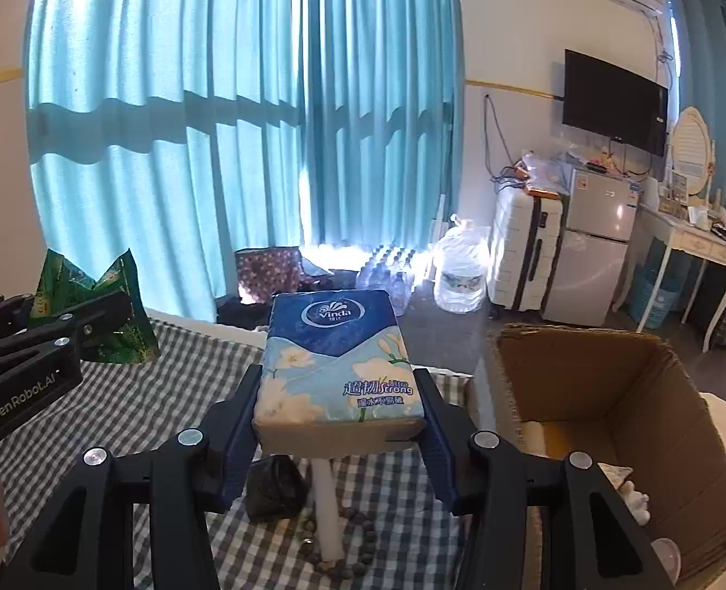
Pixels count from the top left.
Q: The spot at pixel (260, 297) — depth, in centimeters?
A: 163.5
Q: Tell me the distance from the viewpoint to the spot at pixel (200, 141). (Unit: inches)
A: 42.8
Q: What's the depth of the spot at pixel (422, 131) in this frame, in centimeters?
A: 176.2
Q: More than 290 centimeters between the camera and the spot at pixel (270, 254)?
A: no
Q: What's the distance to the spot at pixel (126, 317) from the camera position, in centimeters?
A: 14.3
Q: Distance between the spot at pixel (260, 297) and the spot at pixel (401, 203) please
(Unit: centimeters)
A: 100.6
